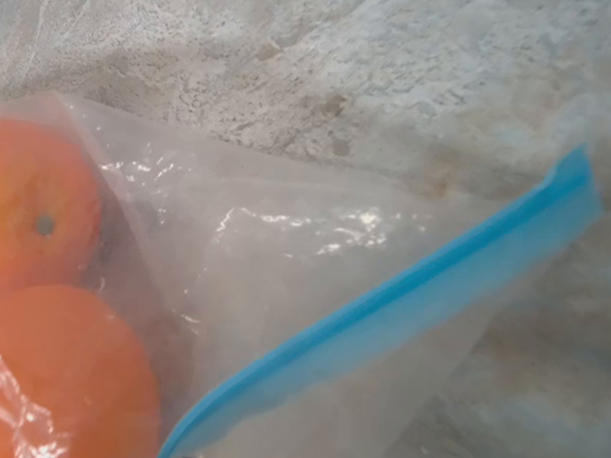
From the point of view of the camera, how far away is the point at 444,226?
14.4 cm

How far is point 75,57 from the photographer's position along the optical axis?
24.4 centimetres

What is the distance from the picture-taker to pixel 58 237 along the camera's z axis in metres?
0.154

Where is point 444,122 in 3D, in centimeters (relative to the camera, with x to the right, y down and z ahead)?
(3.5, -2.8, 14.9)

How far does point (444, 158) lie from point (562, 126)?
0.025 metres

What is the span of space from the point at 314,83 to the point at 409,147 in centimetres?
3.9

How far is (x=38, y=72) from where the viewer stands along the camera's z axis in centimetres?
26.2

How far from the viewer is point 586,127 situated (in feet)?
0.443

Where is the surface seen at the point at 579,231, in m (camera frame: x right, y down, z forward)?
(0.057, 0.000, 0.132)

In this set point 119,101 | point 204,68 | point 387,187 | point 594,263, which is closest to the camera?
point 594,263

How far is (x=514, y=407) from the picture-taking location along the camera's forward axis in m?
0.132

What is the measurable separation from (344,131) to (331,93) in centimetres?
1.4

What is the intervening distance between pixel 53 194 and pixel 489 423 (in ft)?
0.459

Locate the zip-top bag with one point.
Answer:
[303, 274]

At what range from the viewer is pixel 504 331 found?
13.6cm

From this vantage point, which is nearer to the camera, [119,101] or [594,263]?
[594,263]

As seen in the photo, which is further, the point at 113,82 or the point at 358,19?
the point at 113,82

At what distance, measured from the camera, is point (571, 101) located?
5.39 inches
